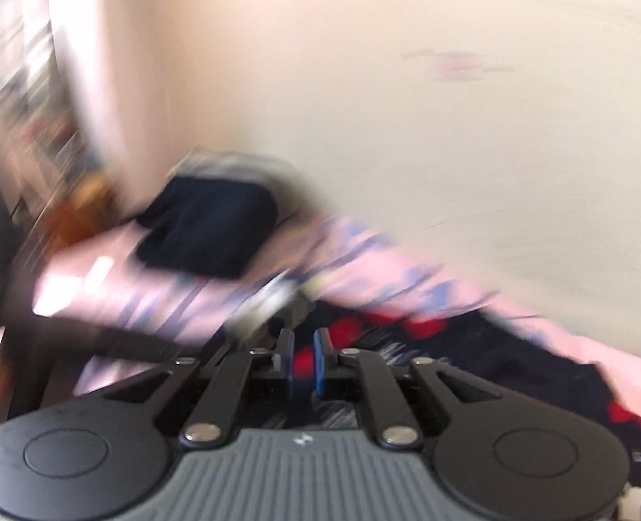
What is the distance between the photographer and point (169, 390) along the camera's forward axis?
0.070 meters

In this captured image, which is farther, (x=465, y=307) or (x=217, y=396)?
(x=465, y=307)

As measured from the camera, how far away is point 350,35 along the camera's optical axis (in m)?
0.282

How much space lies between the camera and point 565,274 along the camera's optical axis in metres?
0.205

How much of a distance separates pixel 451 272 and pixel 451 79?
0.167 m

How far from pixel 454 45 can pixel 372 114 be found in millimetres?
107

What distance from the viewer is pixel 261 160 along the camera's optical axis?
432mm

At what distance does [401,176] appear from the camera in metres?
0.293

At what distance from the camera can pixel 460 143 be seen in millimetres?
246

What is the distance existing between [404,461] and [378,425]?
0.44 inches

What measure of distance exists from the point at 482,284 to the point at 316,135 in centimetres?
23.3

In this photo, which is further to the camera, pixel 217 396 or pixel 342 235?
pixel 342 235

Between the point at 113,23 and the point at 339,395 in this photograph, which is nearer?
the point at 339,395

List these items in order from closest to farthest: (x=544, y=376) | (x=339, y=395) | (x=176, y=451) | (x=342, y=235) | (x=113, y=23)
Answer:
(x=176, y=451) < (x=339, y=395) < (x=544, y=376) < (x=342, y=235) < (x=113, y=23)

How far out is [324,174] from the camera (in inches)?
14.18

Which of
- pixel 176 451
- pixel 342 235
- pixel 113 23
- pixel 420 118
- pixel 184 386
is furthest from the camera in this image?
pixel 113 23

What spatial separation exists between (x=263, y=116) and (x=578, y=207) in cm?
37.4

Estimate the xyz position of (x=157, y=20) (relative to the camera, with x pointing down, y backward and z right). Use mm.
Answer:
(-548, -541, -362)

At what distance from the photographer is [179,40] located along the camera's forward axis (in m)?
0.498

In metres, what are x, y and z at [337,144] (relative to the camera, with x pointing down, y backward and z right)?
(-0.122, -0.337, 0.019)

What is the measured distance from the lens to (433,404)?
0.070 metres

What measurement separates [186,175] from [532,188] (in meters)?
0.473

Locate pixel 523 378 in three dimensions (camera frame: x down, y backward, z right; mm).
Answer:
(87, -206, 154)
